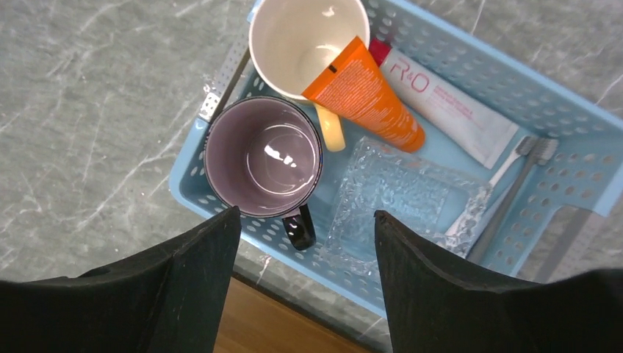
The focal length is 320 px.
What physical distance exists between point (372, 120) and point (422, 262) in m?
0.160

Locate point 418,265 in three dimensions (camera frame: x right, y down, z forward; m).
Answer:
(0.026, 0.023, 0.082)

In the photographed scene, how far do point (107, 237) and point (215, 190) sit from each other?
18.7 centimetres

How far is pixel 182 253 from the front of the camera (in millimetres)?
89

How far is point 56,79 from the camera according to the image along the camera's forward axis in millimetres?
325

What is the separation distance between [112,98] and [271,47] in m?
0.206

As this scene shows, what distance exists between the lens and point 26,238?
1.117ft

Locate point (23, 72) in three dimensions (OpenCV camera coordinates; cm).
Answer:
(-30.4, -10.6, 32.6)

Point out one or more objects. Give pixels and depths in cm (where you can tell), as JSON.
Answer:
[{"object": "purple mug", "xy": [262, 155], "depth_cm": 27.8}, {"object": "cream mug", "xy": [294, 37], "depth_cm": 22.2}, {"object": "blue basket", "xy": [514, 70], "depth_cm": 22.6}, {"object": "orange tube", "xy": [364, 92], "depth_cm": 20.6}, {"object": "clear glass dish", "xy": [400, 198]}, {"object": "white tube", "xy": [448, 110], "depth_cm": 28.5}]

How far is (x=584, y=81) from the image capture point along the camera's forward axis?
301 millimetres

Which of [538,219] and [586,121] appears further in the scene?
[538,219]

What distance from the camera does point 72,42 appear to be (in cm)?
32.1

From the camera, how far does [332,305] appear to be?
33.0 centimetres

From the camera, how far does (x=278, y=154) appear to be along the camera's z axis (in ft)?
0.905

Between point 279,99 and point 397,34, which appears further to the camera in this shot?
point 397,34

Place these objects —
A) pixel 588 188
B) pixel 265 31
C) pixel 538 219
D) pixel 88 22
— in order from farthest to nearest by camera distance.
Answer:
1. pixel 88 22
2. pixel 538 219
3. pixel 588 188
4. pixel 265 31

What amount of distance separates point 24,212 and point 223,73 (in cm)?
29.0

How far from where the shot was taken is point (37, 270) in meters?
0.343
